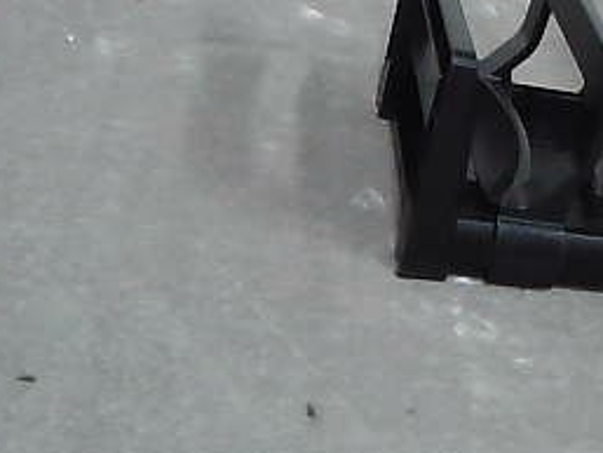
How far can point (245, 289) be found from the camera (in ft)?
1.085

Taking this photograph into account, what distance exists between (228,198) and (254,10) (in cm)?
15.2

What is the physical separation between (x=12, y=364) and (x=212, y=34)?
216mm

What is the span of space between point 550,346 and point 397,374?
0.184ft

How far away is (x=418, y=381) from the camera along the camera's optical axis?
0.310m

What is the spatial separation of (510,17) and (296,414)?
31.8 cm

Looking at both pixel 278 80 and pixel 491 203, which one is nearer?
pixel 491 203

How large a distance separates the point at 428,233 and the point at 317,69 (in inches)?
5.39

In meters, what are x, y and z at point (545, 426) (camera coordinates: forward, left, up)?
(0.302, -0.071, -0.058)

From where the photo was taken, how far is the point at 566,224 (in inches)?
13.93

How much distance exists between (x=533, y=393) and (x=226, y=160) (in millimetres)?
143

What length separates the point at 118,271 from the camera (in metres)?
0.329

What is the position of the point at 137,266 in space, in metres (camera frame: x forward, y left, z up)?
(0.332, 0.049, -0.012)

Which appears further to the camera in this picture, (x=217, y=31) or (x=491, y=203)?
(x=217, y=31)

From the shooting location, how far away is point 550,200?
0.372m

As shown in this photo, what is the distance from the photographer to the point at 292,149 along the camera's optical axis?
0.403m

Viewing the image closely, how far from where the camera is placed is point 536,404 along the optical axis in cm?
30.9

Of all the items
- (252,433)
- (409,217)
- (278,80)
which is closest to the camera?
(252,433)

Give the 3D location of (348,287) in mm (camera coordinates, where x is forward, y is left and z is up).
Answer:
(340, -15, -19)

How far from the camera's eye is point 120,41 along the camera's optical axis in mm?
448

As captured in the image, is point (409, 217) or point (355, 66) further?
point (355, 66)

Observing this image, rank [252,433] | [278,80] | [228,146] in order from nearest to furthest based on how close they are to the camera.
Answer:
[252,433]
[228,146]
[278,80]

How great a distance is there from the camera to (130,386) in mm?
290
